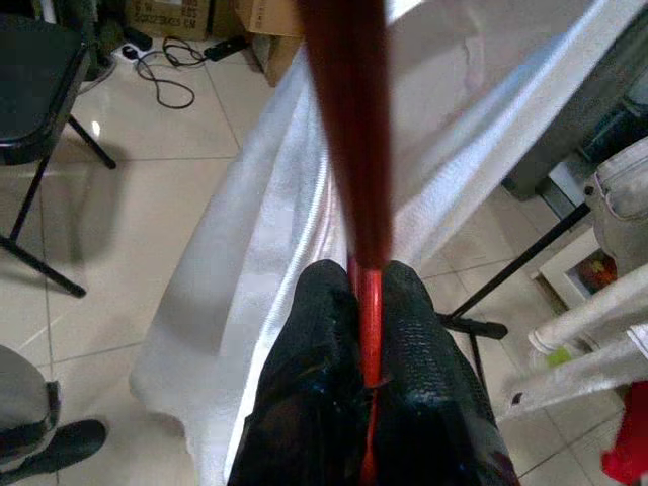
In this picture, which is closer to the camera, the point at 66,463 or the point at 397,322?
the point at 397,322

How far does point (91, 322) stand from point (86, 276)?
4.53 inches

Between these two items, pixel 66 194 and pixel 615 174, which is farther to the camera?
pixel 66 194

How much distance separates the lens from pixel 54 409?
0.55 m

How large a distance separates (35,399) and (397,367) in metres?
0.60

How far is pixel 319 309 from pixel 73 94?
2.949 feet

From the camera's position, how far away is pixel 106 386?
0.83 metres

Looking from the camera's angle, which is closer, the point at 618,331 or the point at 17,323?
the point at 618,331

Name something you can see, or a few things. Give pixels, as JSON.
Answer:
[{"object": "red hanger", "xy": [355, 152]}]

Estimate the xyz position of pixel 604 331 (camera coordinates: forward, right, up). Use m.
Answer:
(0.612, 0.431, -0.141)

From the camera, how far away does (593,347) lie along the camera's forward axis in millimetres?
654

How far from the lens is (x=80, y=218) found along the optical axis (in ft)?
3.33

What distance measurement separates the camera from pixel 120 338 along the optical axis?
88.8 centimetres

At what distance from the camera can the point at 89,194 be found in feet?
3.50

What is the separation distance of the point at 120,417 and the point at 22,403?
1.187 feet

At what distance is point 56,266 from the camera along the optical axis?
0.93 m

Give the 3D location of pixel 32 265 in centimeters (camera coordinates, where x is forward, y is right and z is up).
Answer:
(79.6, -56.0, -5.3)

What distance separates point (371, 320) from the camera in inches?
2.73
